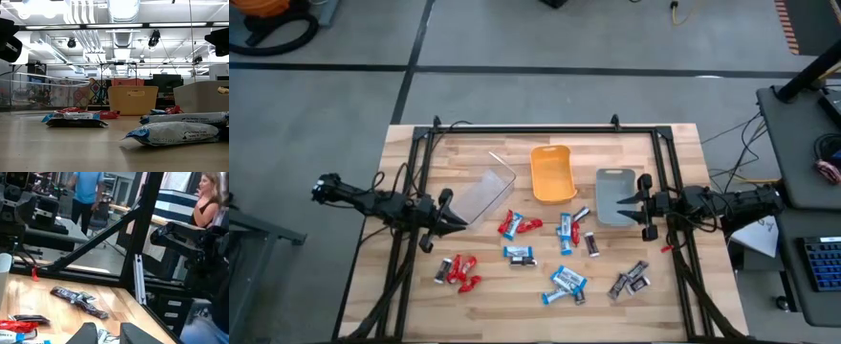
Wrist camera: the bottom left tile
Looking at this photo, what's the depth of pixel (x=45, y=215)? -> Approx. 583 mm.
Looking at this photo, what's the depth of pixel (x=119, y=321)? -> Approx. 546 mm.
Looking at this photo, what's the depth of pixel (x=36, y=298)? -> Approx. 554 mm.
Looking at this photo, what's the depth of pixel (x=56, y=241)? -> Approx. 1243 mm.
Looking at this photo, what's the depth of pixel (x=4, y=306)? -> Approx. 486 mm.
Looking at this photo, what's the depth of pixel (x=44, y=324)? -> Approx. 457 mm.
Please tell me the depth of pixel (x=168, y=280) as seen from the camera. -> Approx. 923 mm.
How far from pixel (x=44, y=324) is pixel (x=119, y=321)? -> Approx. 157 mm.
